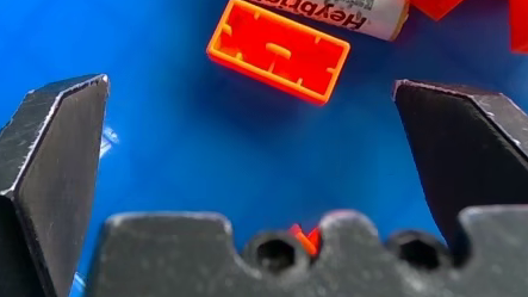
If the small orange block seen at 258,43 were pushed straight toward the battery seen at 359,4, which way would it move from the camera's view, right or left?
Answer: right
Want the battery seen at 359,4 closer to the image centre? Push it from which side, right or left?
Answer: right
